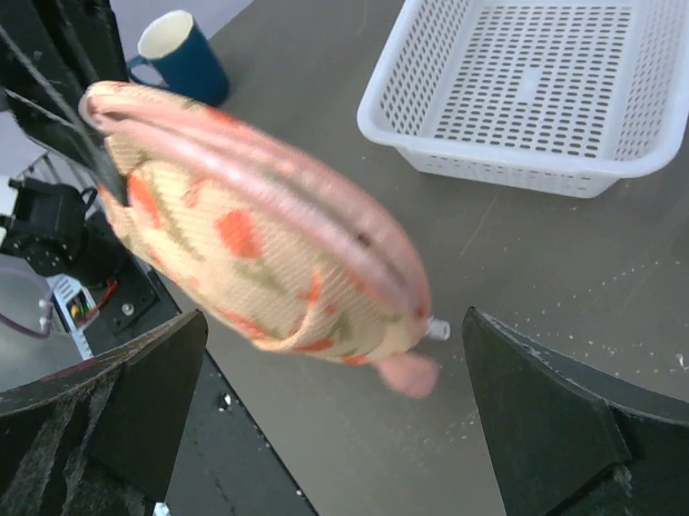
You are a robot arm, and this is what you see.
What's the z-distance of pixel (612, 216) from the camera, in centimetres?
Depth: 41.2 cm.
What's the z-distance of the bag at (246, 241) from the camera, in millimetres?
162 mm from the camera.
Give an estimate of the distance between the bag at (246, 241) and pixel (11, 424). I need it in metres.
Estimated: 0.105 m.
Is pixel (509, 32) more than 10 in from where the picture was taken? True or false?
true
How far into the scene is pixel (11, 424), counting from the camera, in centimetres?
I'd estimate 6.2 cm.
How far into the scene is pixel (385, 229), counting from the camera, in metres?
It's about 0.154 m away.
